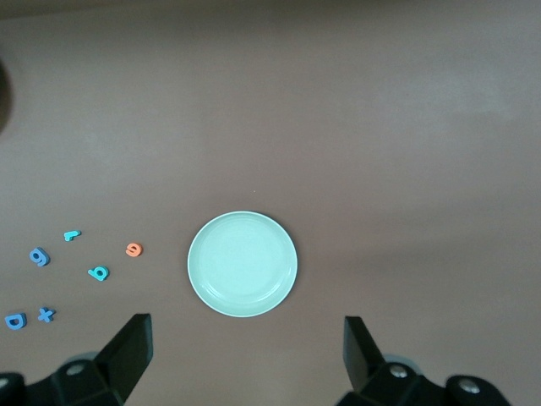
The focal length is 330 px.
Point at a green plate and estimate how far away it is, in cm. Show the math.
Pixel: (241, 255)
Opposite edges: (188, 264), (297, 264)
Span in pixels = 297 - 188 = 109 px
Actual span ≈ 19.8 cm
Distance = focal length × actual span / span in pixels = 330 × 19.8 / 109 = 59.9 cm
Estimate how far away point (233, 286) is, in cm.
61.6
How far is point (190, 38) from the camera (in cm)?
56.6
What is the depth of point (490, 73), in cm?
57.9
